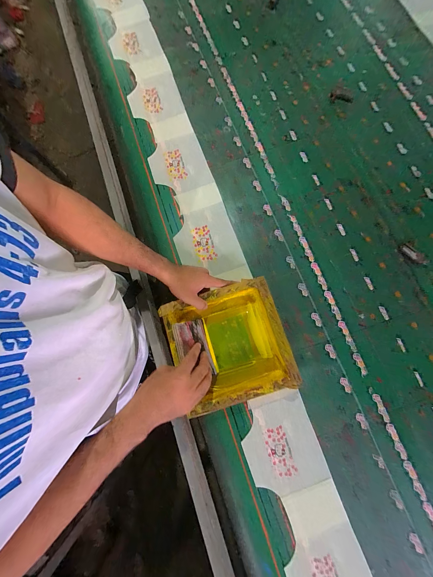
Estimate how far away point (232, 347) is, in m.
0.46
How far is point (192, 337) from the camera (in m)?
0.45
